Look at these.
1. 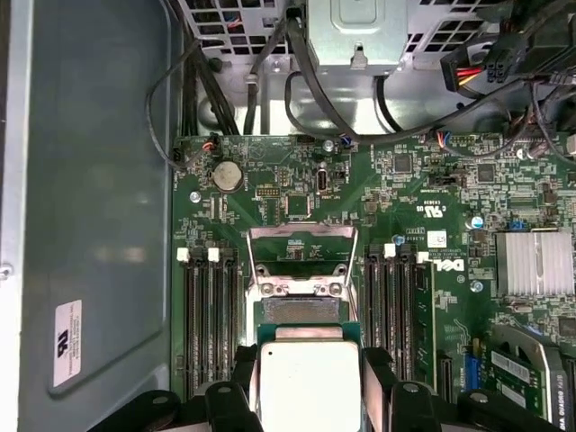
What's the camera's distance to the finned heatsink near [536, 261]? 23.2cm or so.
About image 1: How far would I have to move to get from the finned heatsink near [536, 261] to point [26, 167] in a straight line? 27.5cm or so.
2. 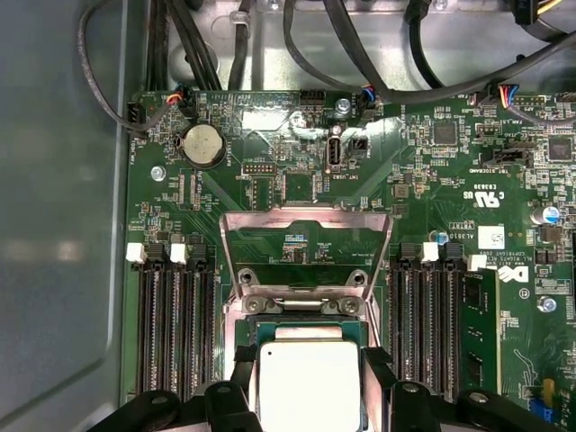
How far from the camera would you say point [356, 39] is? I'd estimate 13.3cm.
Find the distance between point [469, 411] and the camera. Close to 9.9cm.
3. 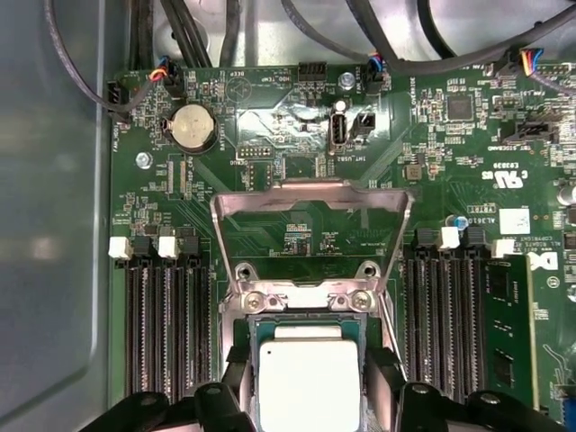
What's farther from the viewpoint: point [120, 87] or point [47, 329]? Point [120, 87], it's more distant.
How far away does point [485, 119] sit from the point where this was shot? Point [485, 119] sits about 16.3cm away.
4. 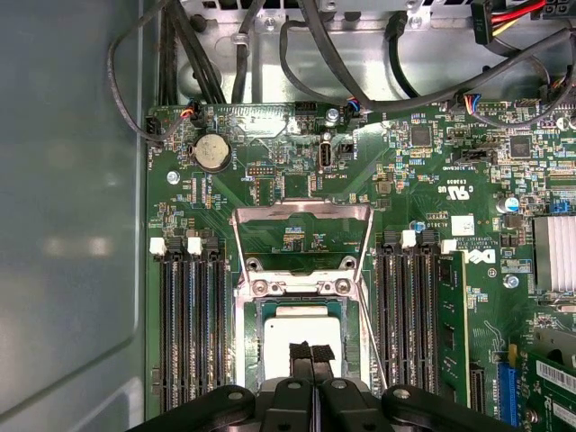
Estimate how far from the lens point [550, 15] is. Looks like 16.5cm.
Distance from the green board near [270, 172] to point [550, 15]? Roughly 15.5cm.
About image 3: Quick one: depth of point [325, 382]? The depth is 14.7cm.
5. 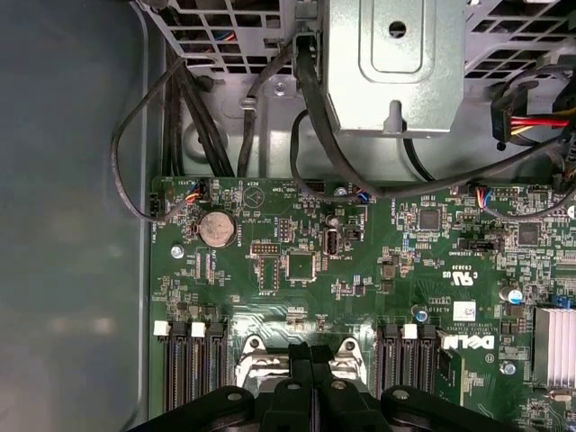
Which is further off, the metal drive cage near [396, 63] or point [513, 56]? Point [513, 56] is farther.
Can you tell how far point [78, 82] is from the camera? The camera is 13.8cm from point [78, 82].
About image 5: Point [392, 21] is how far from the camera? Depth: 12.4cm.
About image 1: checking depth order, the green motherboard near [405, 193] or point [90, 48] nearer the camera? That would be point [90, 48].
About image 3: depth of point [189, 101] Roughly 16.6cm from the viewpoint.
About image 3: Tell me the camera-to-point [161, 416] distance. Looks like 9.3cm.
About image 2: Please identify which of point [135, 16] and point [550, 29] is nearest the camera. That's point [550, 29].
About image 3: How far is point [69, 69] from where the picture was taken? Estimated at 13.1cm.
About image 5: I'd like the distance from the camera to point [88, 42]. Close to 14.5cm.
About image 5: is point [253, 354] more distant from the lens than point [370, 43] Yes
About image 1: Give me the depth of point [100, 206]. The depth is 16.2cm.
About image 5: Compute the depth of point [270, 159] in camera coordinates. It's roughly 22.2cm from the lens.
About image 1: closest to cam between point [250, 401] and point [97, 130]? Point [250, 401], by the look of it.
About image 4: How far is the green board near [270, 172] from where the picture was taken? It's 21.0cm away.
